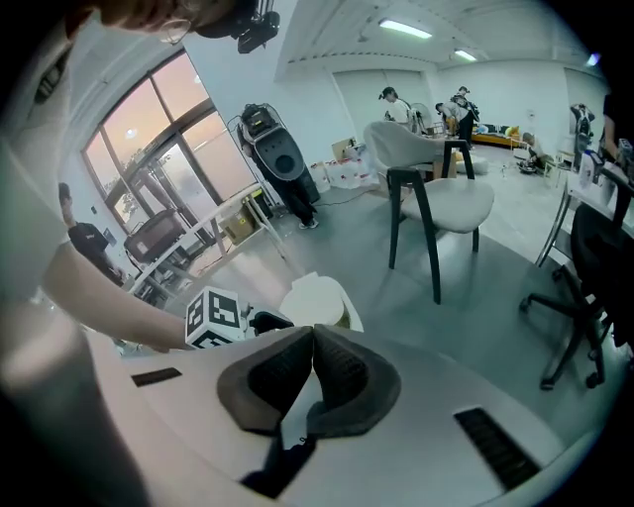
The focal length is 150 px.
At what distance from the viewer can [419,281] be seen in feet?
2.404

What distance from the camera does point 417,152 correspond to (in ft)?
1.996

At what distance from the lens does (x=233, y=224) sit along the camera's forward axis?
2.430m

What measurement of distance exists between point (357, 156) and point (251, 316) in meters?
3.117

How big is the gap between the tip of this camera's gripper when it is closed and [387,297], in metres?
0.784

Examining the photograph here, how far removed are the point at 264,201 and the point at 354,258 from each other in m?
2.237

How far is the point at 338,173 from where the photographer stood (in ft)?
8.046

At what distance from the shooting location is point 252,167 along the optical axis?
258.3 centimetres

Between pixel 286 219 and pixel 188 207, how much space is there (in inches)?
94.71

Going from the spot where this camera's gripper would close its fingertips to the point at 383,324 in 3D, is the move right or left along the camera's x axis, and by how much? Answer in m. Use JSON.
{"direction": "right", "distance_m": 0.339}

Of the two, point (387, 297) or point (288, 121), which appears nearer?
point (387, 297)

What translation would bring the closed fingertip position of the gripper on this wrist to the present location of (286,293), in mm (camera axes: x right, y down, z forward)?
(-219, 267, 1000)

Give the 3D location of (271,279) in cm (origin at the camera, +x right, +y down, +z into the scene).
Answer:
(-40.3, 25.4, 131.0)

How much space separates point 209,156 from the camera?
2370 mm

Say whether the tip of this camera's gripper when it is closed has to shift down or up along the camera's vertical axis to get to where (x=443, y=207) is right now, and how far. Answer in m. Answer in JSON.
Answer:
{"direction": "up", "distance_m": 0.220}

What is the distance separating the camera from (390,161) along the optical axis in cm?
61.6

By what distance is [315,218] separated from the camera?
75.83 inches

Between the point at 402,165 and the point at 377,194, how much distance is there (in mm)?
1210

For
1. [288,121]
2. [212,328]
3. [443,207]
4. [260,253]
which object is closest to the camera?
[212,328]

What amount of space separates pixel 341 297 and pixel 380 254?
2.299ft

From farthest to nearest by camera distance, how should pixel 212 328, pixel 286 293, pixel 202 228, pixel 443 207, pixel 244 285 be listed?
1. pixel 202 228
2. pixel 244 285
3. pixel 286 293
4. pixel 443 207
5. pixel 212 328

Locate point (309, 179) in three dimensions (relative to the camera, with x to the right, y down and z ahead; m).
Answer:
(-0.110, -1.161, 2.268)

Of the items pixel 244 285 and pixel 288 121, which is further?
pixel 288 121

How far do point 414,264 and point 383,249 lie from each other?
0.852ft

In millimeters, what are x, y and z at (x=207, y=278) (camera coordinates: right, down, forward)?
(-789, 196, 937)

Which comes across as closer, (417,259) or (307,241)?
(417,259)

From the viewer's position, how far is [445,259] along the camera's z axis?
2.429 feet
